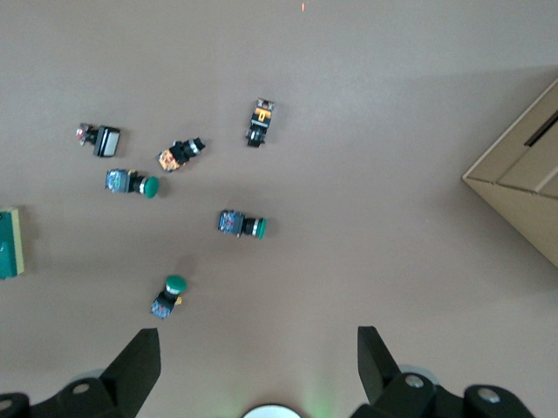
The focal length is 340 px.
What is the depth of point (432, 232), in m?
0.605
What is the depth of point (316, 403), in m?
0.687
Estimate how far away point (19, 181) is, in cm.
58.7
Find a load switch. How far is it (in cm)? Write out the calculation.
Position in the image: (9, 244)
Opposite edges: (12, 207), (12, 277)
Span in the image = 277 − 207 = 70 px
Physical span ≈ 12.5 cm
Depth = focal length × physical span / span in the image = 340 × 12.5 / 70 = 60.7 cm
